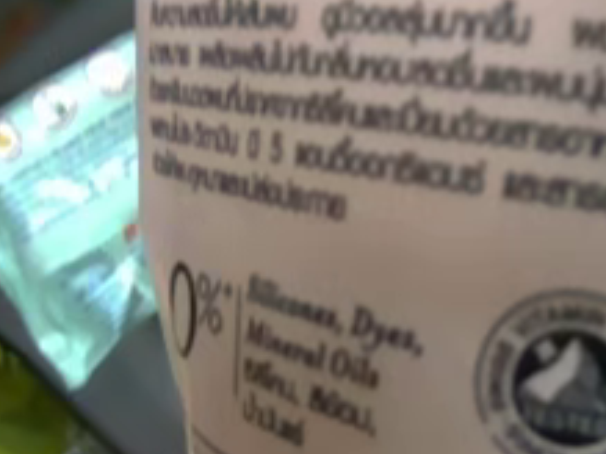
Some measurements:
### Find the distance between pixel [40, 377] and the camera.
Roughly 311 millimeters.

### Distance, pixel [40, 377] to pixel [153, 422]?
About 39 millimeters apart.

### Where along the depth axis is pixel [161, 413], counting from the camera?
Somewhere near 308 millimeters.

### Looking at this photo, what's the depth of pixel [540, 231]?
Around 50 millimeters.

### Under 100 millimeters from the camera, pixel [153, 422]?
No.

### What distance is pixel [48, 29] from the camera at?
Its depth is about 287 millimeters.

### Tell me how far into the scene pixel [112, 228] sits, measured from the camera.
The depth is 276 millimeters.

